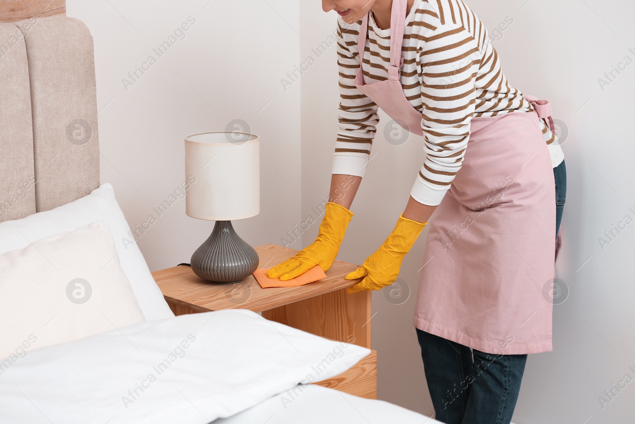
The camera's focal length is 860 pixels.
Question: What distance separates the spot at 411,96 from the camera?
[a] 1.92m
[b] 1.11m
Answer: [a] 1.92m

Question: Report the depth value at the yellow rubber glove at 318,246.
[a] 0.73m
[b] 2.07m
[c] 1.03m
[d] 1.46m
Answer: [b] 2.07m

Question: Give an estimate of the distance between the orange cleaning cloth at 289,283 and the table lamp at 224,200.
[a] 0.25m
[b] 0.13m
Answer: [a] 0.25m

